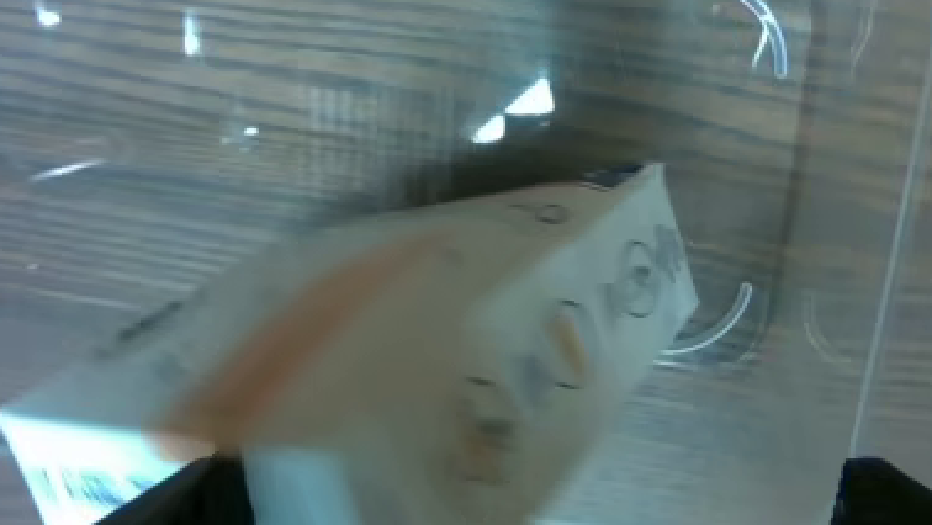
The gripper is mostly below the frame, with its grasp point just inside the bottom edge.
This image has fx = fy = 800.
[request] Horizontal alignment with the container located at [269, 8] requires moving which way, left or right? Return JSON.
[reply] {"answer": "left"}
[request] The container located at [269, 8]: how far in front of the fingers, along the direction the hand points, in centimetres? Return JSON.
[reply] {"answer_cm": 14.2}
